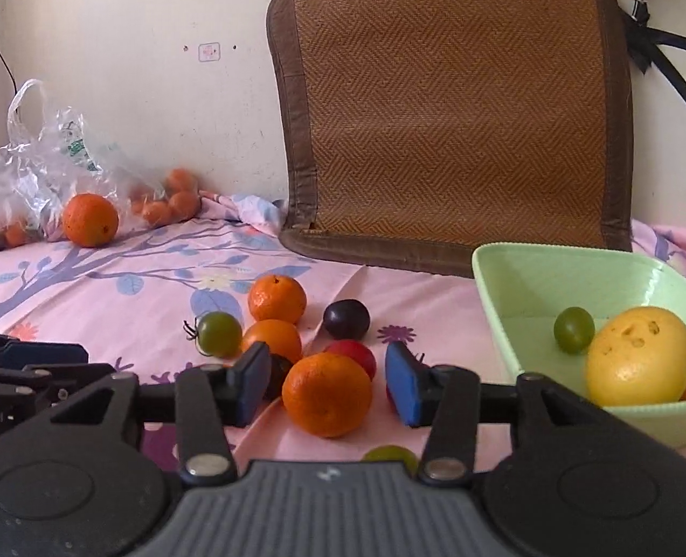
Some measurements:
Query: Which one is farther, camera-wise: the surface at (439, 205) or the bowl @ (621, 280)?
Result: surface at (439, 205)
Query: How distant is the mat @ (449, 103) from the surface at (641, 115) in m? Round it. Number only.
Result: 0.22
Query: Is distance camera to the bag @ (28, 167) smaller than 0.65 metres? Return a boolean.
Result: True
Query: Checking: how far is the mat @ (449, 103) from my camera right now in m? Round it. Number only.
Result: 0.37
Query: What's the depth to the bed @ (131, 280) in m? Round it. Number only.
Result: 0.33
